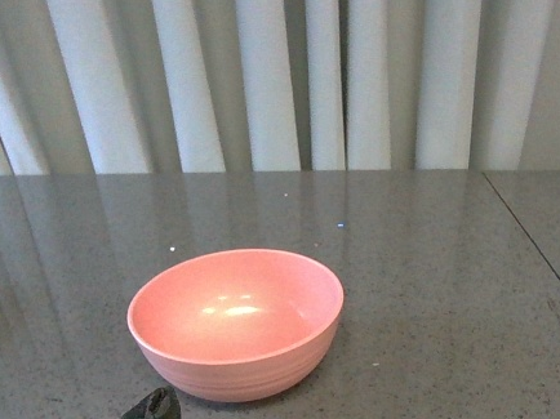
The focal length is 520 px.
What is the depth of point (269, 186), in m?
0.664
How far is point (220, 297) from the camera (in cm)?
40.1
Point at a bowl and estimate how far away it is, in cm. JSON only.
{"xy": [232, 324], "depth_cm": 39.9}
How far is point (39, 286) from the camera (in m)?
0.457
